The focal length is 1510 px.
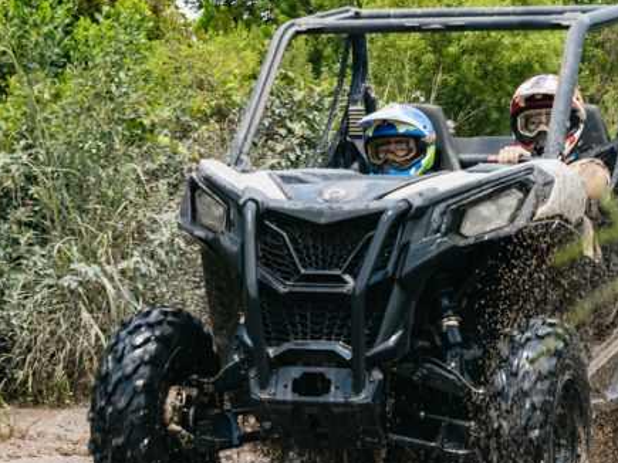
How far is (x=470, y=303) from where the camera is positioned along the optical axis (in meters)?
5.44

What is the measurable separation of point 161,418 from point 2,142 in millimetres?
3705

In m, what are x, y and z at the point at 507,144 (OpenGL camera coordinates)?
(0.89, 0.39, -6.74)

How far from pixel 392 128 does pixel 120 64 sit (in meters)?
3.10

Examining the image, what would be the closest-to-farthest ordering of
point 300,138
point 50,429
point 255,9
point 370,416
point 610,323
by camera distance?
1. point 370,416
2. point 610,323
3. point 50,429
4. point 300,138
5. point 255,9

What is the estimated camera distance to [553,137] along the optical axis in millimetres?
5487

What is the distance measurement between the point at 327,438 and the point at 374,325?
41cm

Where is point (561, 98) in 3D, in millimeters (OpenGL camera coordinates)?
(944, 497, -5605)

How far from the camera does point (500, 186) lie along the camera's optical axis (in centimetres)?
515

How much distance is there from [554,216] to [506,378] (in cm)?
63

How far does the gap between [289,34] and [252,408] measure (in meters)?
1.77

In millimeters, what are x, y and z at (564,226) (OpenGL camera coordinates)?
(906, 18, -5310)

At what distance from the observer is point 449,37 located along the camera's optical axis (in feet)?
61.8

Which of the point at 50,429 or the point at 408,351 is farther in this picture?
the point at 50,429

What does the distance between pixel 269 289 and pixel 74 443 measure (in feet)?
7.73

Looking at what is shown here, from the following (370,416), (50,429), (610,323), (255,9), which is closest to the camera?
(370,416)

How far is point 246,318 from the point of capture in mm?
5125

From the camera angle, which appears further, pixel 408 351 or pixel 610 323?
pixel 610 323

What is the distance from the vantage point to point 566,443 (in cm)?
527

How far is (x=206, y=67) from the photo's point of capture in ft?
36.0

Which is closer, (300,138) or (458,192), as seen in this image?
(458,192)

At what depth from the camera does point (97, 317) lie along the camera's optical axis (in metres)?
8.00

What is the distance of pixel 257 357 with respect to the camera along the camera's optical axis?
508 cm
